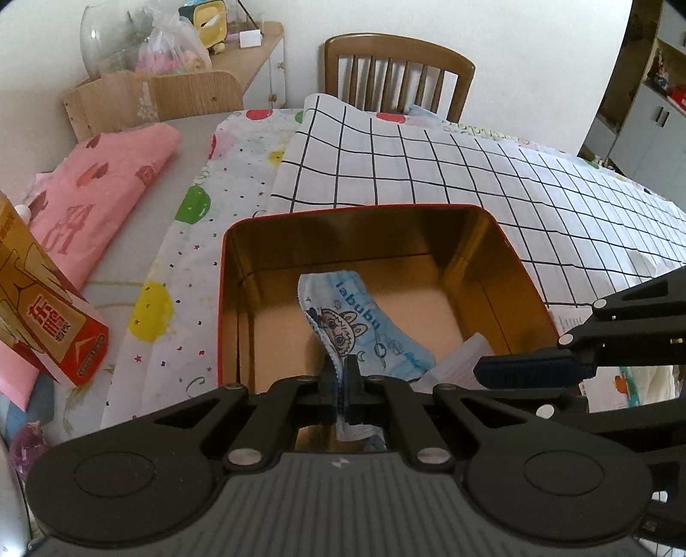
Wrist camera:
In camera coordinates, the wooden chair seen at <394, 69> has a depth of 83.1 centimeters.
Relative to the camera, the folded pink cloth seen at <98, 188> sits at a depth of 27.5 centimeters.
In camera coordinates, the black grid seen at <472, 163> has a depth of 35.0 centimeters.
